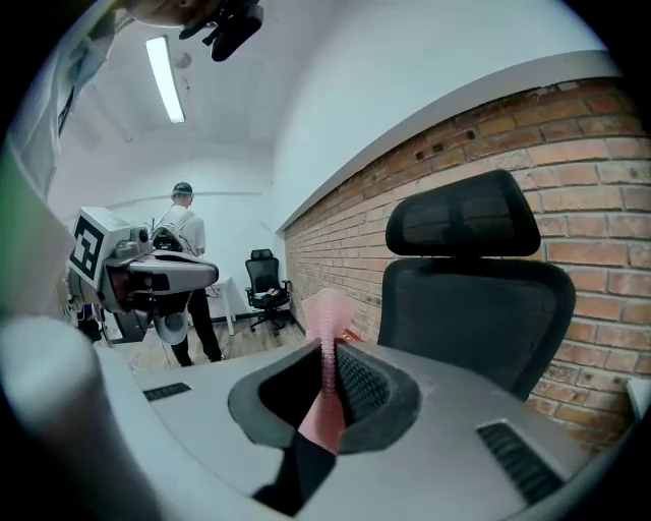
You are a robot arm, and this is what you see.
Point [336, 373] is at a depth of 4in.
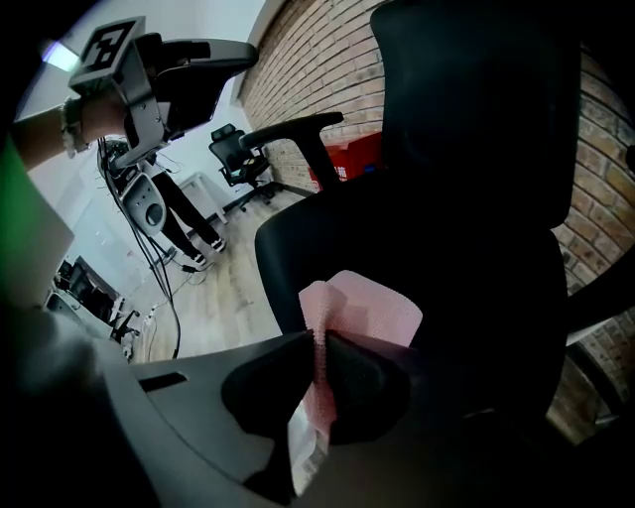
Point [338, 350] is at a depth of 3in.
